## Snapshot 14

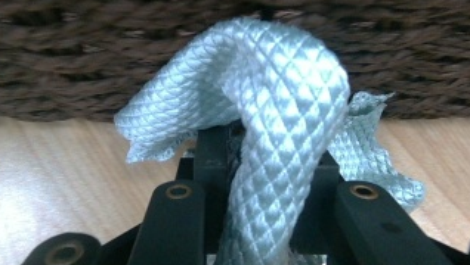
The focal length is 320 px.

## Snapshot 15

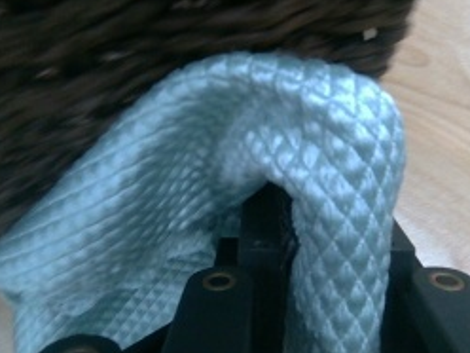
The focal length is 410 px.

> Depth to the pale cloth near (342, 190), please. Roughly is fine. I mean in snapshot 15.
I'd say 0.07 metres.
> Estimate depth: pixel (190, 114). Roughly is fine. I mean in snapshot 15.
Estimated at 0.07 metres.
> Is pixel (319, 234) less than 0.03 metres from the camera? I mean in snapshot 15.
no
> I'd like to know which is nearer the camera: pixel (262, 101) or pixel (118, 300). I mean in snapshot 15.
It's pixel (262, 101).
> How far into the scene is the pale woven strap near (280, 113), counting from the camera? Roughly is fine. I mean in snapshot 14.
About 0.06 metres from the camera.
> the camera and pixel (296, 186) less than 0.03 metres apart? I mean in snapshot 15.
no
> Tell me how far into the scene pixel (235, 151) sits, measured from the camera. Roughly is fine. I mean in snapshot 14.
0.09 metres or so.
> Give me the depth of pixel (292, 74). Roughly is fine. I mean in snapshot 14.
0.06 metres.
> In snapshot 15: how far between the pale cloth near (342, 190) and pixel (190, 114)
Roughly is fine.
0.03 metres
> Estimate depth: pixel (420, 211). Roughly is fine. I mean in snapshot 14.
About 0.12 metres.
